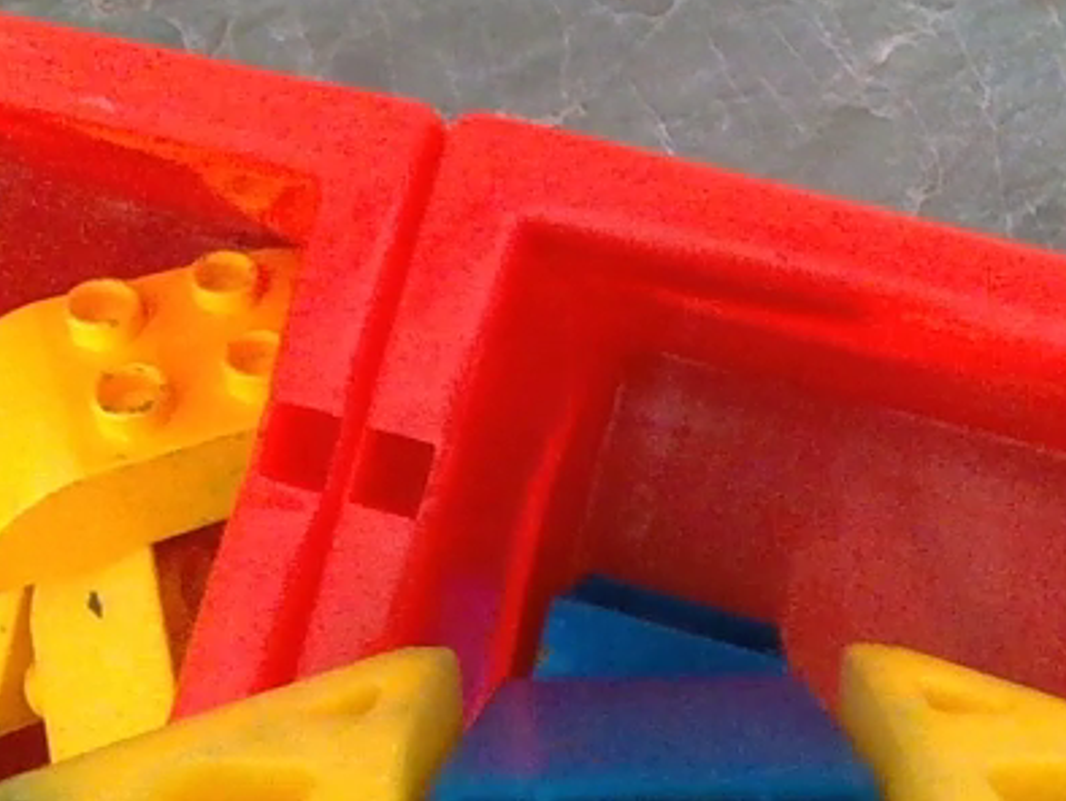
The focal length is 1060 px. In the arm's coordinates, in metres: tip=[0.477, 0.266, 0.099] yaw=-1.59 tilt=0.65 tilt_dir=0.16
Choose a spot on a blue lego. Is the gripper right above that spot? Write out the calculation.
Blue lego: at (723, 780)
Where the gripper would land: (651, 697)
Error right in the image ≈ 0.007 m
Error up in the image ≈ -0.002 m
Image right, in the arm's axes = (cos(yaw), sin(yaw)) = (cos(-1.59), sin(-1.59)) = (-0.019, -1.000)
Image up, in the arm's axes = (-sin(yaw), cos(yaw)) = (1.000, -0.019)
Move = error right * image right + error up * image up = 0.007 * (-0.019, -1.000) + (-0.002) * (1.000, -0.019) = (-0.002, -0.007) m
Target = tip + move = (0.477, 0.266) + (-0.002, -0.007) = (0.475, 0.259) m
Distance to move = sqrt((-0.002)^2 + (-0.007)^2) = 0.007 m
Lined up (within 0.02 m)? 0.007 < 0.02, so yes
